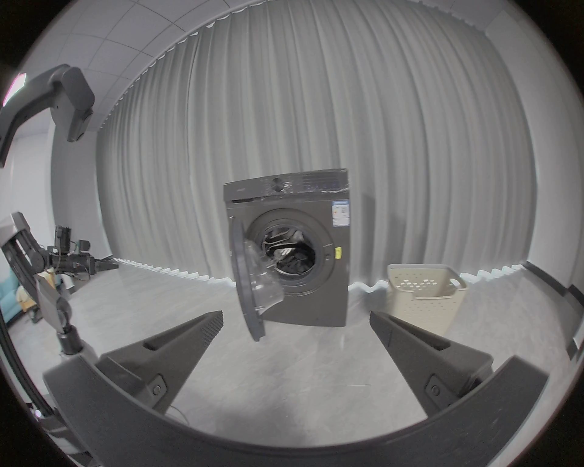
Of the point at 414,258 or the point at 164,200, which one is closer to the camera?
the point at 414,258

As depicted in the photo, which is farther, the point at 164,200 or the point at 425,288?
the point at 164,200

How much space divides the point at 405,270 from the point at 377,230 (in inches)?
13.72

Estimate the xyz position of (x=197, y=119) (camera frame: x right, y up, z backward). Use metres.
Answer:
(-0.831, 0.998, -1.064)

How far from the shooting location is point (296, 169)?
1.10 metres

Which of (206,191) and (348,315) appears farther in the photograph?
(206,191)

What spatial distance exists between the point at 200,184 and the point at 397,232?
1.61m

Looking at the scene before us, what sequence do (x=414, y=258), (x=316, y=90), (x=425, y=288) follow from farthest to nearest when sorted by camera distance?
1. (x=414, y=258)
2. (x=316, y=90)
3. (x=425, y=288)

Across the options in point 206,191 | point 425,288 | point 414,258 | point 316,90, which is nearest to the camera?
point 425,288

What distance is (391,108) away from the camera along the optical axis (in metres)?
0.76

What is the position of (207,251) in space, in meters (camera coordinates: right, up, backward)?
(-0.796, -0.170, -1.373)

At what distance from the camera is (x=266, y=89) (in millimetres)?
926

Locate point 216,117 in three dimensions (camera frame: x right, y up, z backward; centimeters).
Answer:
(-61.1, 93.3, -102.7)

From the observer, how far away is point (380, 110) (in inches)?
31.10

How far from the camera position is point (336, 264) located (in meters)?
0.70

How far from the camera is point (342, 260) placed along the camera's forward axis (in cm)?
69.2

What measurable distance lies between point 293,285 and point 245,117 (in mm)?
1264

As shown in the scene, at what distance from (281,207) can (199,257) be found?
122.0cm

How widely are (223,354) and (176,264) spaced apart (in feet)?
4.48

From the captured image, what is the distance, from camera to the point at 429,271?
0.68 m

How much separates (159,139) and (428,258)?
2.69 metres

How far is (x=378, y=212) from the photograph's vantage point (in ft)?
3.18

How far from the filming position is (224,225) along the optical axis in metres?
1.25
